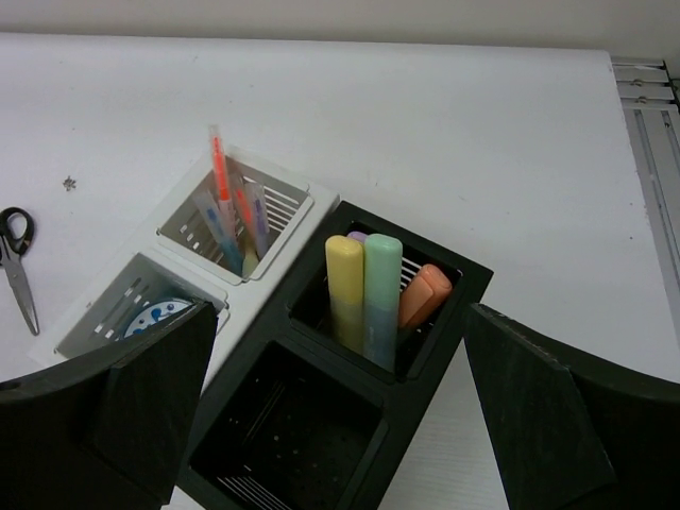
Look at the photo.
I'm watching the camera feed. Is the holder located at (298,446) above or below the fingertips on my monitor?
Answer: below
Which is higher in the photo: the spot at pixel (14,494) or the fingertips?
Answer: the fingertips
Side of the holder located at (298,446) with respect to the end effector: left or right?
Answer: left
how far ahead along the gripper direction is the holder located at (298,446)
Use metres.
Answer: 0.011
